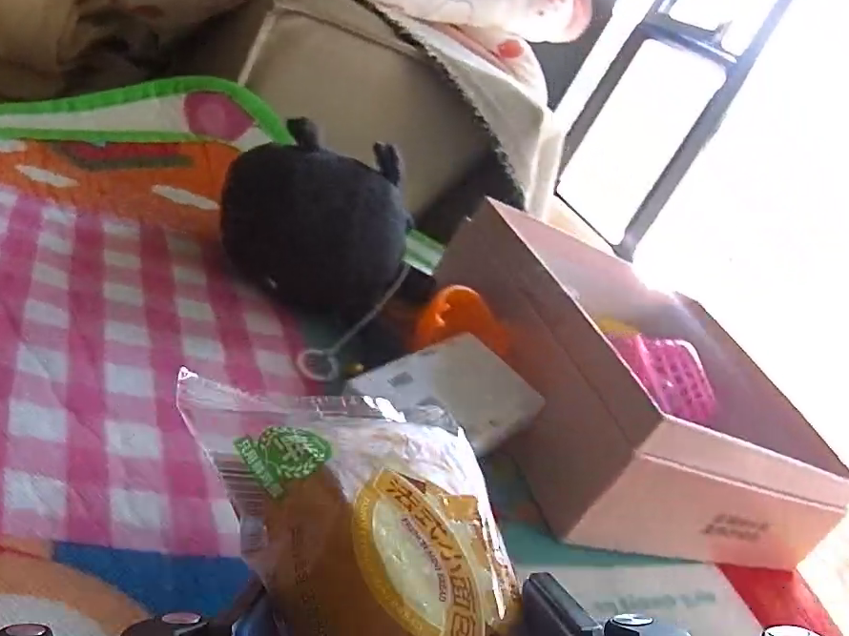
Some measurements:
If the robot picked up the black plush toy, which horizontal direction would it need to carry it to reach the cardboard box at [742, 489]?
Right
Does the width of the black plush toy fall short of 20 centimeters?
Yes
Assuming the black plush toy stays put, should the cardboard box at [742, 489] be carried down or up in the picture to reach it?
Up
